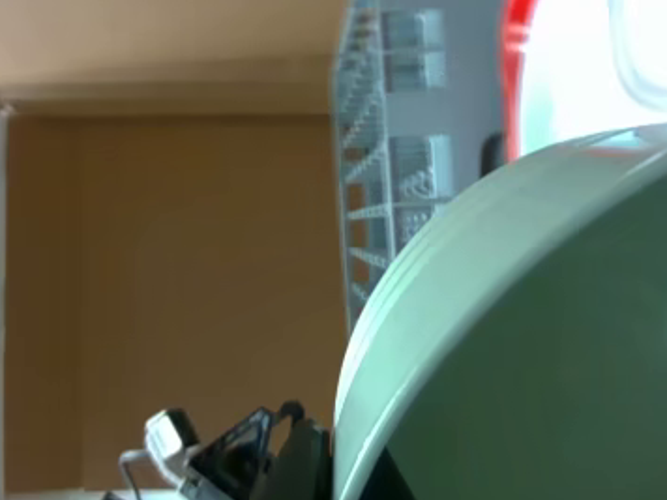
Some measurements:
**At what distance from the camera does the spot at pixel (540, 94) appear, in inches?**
14.3in.

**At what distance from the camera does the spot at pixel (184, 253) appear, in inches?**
43.5in.

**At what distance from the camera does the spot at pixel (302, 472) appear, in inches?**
2.9in.

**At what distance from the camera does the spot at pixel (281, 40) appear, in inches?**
34.6in.

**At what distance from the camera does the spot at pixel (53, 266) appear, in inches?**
42.7in.

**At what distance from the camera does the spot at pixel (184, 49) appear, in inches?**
35.3in.

